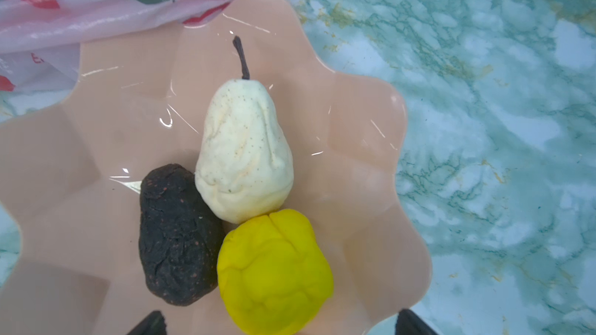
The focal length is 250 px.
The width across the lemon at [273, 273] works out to 2.3 inches.
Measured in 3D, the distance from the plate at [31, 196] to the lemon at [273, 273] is 5.9 inches.
